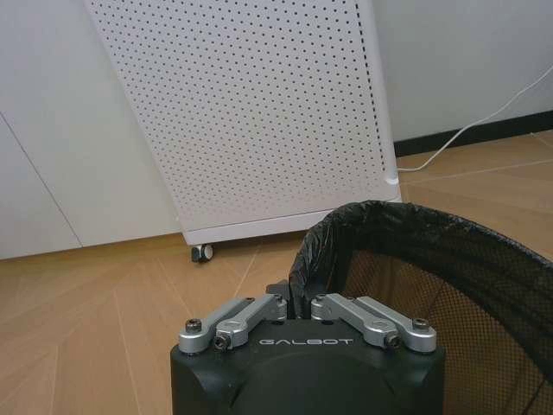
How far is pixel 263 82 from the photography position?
67.1 centimetres

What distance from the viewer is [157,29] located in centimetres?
66.8

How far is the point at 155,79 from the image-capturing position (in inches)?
28.24

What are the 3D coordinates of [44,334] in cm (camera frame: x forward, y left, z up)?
(83.4, 57.4, -29.6)

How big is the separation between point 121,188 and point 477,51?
111.3cm

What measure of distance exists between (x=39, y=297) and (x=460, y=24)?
148.4 cm

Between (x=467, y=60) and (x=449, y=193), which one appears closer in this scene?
(x=449, y=193)

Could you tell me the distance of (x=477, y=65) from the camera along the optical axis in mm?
1026

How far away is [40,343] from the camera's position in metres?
0.80

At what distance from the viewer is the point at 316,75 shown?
2.111 feet

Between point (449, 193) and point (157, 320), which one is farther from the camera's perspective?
point (449, 193)

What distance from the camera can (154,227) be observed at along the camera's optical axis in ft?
3.18

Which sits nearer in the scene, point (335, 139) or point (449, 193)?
point (335, 139)

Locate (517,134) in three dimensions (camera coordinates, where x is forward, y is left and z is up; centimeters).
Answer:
(108.1, -77.4, 25.8)

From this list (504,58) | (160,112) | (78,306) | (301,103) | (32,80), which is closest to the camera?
(301,103)

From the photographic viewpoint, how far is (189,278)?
0.88m

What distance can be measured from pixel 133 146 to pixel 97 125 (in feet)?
0.34

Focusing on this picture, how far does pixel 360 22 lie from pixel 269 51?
17.2 cm

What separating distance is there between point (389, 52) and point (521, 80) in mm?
403

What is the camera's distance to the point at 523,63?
996 millimetres

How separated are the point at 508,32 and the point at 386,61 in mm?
338

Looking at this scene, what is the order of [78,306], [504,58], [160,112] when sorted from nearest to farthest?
[160,112]
[78,306]
[504,58]

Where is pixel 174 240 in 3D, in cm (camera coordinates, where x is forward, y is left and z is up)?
(108.2, 32.5, -8.4)
